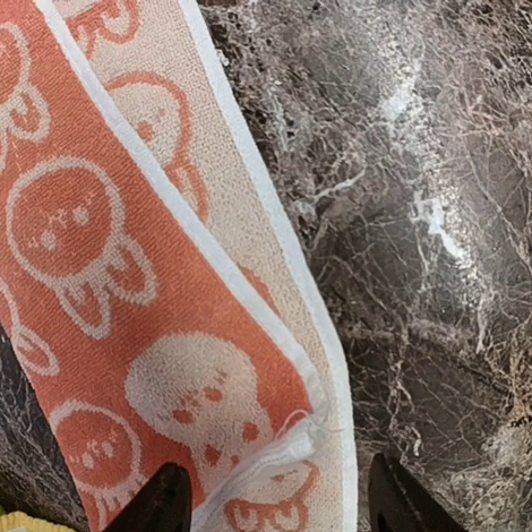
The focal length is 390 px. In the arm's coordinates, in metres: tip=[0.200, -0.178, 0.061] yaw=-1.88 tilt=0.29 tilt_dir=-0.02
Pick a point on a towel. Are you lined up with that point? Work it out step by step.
Towel: pixel (134, 242)
Where the gripper would land: (289, 408)
Offset right in the picture ≈ -0.052 m
Offset up in the picture ≈ 0.060 m
Picture right, in the arm's axes = (cos(yaw), sin(yaw)) = (cos(-1.88), sin(-1.88)) = (-0.304, -0.953)
Picture up, in the arm's axes = (-sin(yaw), cos(yaw)) = (0.953, -0.304)
Move = offset right × picture right + offset up × picture up = -0.052 × (-0.304, -0.953) + 0.060 × (0.953, -0.304) = (0.073, 0.031) m
Goal = tip + move = (0.200, -0.178) + (0.073, 0.031) = (0.273, -0.147) m
Length of the move = √(0.073² + 0.031²) = 0.079 m
Lined up (within 0.02 m)? 0.079 ≥ 0.02, so no
